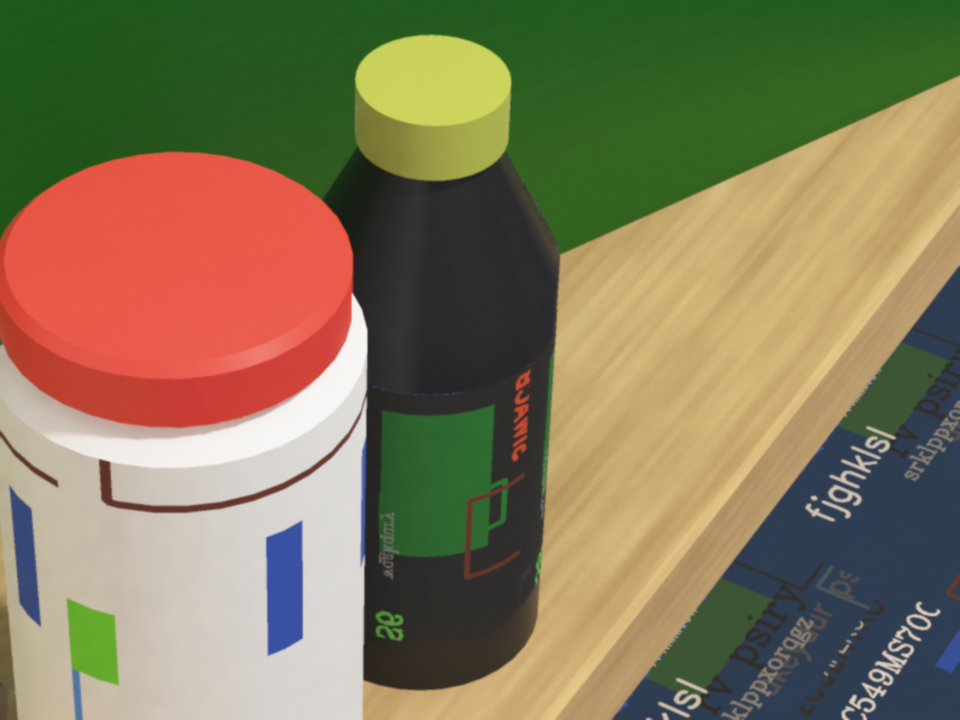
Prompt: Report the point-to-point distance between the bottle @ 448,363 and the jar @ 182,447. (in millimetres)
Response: about 86 millimetres

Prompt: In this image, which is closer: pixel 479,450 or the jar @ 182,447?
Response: the jar @ 182,447

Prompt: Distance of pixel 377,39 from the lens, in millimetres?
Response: about 714 millimetres

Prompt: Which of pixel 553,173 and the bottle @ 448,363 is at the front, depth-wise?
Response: the bottle @ 448,363

